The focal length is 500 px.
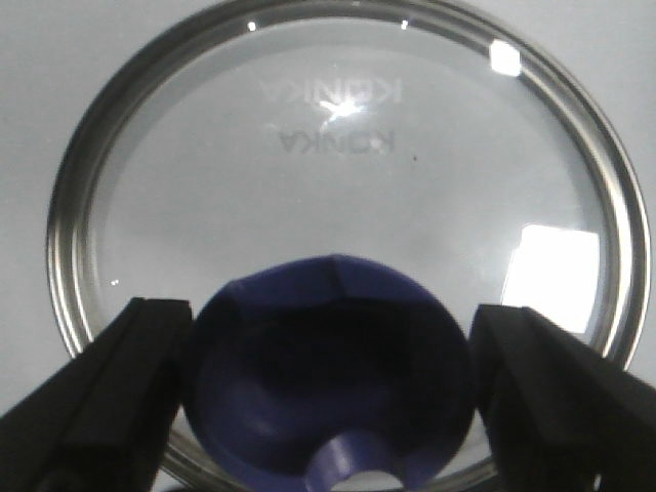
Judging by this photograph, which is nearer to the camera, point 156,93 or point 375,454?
point 375,454

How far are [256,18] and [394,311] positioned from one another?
8.8 cm

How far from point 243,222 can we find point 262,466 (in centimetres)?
7.0

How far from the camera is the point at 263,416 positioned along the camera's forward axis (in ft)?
0.353

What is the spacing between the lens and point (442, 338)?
0.099 metres

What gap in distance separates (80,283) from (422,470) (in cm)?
11.6

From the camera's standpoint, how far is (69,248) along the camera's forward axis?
0.155m

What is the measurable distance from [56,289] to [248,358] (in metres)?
0.087

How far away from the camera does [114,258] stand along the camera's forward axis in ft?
0.525

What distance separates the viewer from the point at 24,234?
0.527ft

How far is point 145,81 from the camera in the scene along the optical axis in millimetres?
144

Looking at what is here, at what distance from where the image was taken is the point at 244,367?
0.104m

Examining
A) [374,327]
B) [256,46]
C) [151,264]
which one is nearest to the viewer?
[374,327]

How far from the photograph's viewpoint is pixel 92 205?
15.6 centimetres

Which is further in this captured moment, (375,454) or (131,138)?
(131,138)

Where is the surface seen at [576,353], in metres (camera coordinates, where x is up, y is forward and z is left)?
(-0.022, 0.087, -0.042)

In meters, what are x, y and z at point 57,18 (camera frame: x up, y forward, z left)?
(0.057, 0.142, 0.076)

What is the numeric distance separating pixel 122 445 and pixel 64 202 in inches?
4.05

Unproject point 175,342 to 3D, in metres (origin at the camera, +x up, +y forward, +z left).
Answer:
(-0.023, 0.096, 0.029)

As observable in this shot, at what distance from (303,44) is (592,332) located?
12.0cm

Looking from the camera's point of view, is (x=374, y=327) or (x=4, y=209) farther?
(x=4, y=209)

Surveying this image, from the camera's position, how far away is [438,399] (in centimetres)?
10.3

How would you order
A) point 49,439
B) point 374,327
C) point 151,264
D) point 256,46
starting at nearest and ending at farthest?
point 49,439
point 374,327
point 256,46
point 151,264
